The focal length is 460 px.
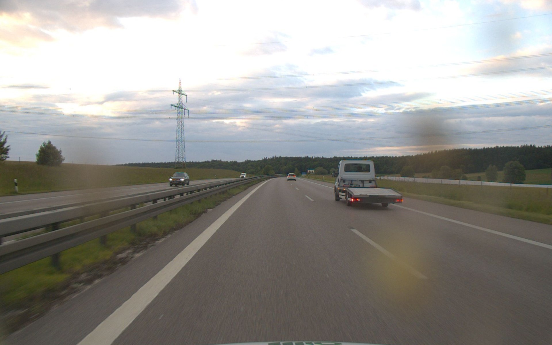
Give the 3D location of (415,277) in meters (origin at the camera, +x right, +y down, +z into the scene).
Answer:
(2.00, 1.52, 6.87)

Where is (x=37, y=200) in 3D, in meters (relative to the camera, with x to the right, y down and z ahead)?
(-15.08, 1.82, 28.81)

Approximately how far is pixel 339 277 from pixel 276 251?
90.0 inches

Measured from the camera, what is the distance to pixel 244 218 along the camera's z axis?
15.5m

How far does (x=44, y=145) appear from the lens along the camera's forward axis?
210ft

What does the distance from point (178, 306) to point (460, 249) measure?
6458 millimetres

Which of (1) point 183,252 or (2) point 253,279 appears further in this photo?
(1) point 183,252

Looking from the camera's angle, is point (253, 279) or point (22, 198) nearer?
point (253, 279)

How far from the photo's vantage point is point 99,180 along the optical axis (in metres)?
58.4

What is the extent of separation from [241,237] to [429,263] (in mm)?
4482

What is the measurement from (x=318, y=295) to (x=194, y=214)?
11.3 m

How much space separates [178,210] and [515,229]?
10.2m

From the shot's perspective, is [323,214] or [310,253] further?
[323,214]

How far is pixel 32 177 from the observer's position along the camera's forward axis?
4666 centimetres

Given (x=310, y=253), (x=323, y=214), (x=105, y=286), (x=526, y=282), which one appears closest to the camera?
(x=105, y=286)

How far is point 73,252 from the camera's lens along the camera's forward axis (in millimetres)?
8148

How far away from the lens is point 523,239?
442 inches

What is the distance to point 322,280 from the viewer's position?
658 cm

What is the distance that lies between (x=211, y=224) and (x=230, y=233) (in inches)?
88.7

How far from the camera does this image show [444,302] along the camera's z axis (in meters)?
5.51

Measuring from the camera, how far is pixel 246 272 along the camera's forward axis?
23.5 feet

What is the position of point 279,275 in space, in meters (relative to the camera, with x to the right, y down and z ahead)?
(-0.02, 1.51, 6.93)

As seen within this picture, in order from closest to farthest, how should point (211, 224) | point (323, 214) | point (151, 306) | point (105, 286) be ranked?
point (151, 306), point (105, 286), point (211, 224), point (323, 214)
